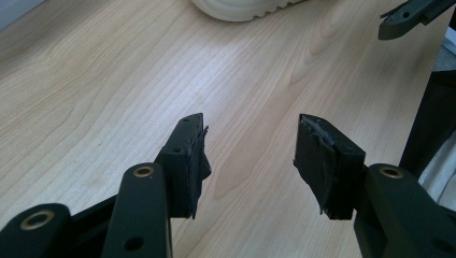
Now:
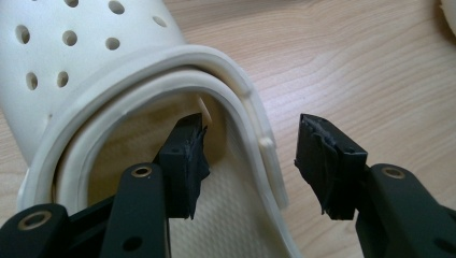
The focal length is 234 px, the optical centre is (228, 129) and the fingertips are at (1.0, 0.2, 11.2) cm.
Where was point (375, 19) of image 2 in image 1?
[131, 32]
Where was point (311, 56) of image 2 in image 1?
[68, 109]
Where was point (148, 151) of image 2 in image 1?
out of view
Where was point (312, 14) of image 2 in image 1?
[55, 60]
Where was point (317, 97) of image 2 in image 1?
[90, 151]
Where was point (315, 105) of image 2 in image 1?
[89, 163]
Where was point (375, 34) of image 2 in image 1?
[136, 48]
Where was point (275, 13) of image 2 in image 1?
[6, 81]
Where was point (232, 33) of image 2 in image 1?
out of view
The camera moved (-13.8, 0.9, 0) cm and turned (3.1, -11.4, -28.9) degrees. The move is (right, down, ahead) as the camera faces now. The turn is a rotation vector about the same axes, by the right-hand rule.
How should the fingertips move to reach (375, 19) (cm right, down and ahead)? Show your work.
In image 1: (131, 32)
Lens distortion: small
Without the rotation = (131, 32) rotated by (-3.1, 11.4, 28.9) degrees = (233, 28)
Disparity in x = 233 − 375 = -142 px
Pixels from centre = 233 − 228 = 5 px
Depth = (focal length × move right − pixels from centre × move ahead) / disparity = (234 × (-13.8) − 5 × 0) / (-142) = (-3229.2 − 0) / (-142) = -3229.2 / (-142) = 22.7 cm
Right of the camera ≈ 14.5 cm
Down from the camera ≈ -10.7 cm
Offset = (right, down, depth) − fingertips = (14.5, -10.7, 22.7) − (1.0, 0.2, 11.2) = (13.5, -10.9, 11.5) cm
Between the fingers? no
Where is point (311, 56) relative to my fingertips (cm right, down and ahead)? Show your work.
In image 1: (68, 109)
Lens distortion: small
Without the rotation = (68, 109) rotated by (-3.1, 11.4, 28.9) degrees = (151, 66)
Disparity in x = 151 − 311 = -160 px
Pixels from centre = 151 − 228 = -77 px
Depth = (focal length × move right − pixels from centre × move ahead) / disparity = (234 × (-13.8) − (-77) × 0) / (-160) = (-3229.2 − 0) / (-160) = -3229.2 / (-160) = 20.2 cm
Right of the camera = (x − centre x) × depth / focal length = (311 − 228) × 20.2 / 234 = 7.2 cm
Down from the camera = (y − centre y) × depth / focal length = (56 − 129) × 20.2 / 234 = -6.3 cm
Offset = (right, down, depth) − fingertips = (7.2, -6.3, 20.2) − (1.0, 0.2, 11.2) = (6.2, -6.5, 9.0) cm
Between the fingers? no
